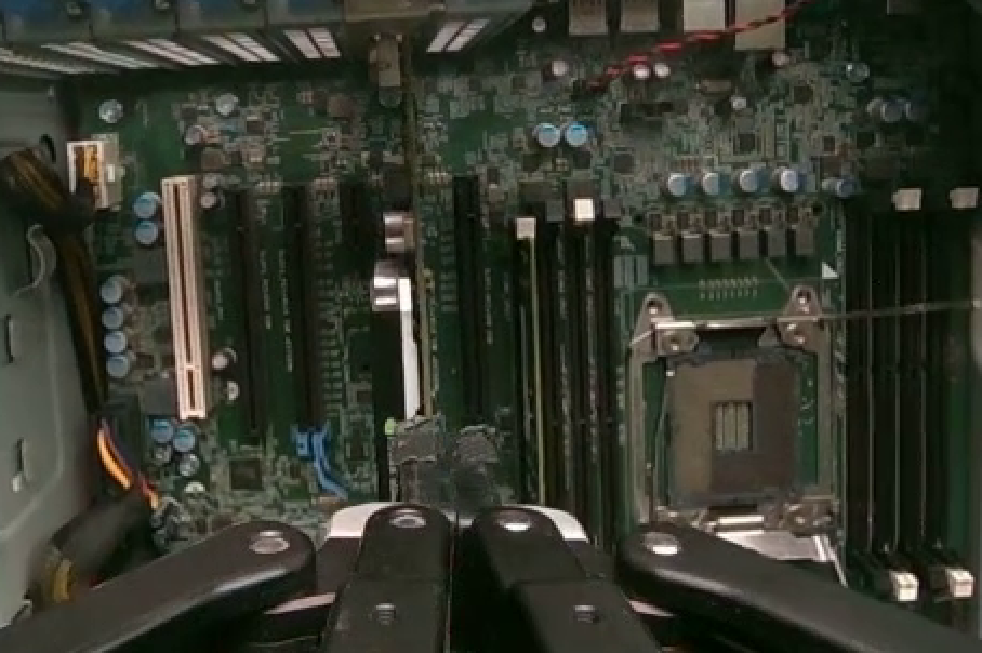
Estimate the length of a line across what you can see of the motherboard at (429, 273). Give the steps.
Physical size ≈ 31.8 cm
Edge pixels: (98, 273), (959, 273)
Size in pixels = 959 − 98 = 861 px
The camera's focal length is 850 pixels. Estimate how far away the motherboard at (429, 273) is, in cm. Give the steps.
Depth = focal length × physical size / size in pixels = 850 × 31.8 / 861 = 31.4 cm
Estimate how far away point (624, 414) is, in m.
0.32
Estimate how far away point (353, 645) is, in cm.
7.9
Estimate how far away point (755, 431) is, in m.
0.32
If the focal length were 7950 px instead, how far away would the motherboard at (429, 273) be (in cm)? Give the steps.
Depth = focal length × physical size / size in pixels = 7950 × 31.8 / 861 = 293.6 cm
